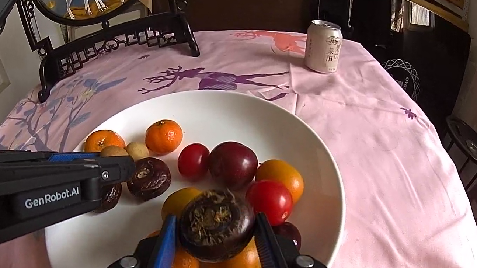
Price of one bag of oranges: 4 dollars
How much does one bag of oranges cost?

One bag of oranges costs 4 dollars.

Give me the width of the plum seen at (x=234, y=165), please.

Maybe 4.0 centimetres.

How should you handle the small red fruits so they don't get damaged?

Grip them gently, without squeezing.

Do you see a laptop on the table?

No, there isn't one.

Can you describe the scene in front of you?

A large white dish of assorted round fruits, in orange, red and dark purple, sits on a table with a pink patterned cloth. My gripper is over the dish, and a drink can stands further back on the table. Dark furniture is visible in the background.

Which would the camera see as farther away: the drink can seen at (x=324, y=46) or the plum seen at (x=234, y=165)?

The farther one is the drink can.

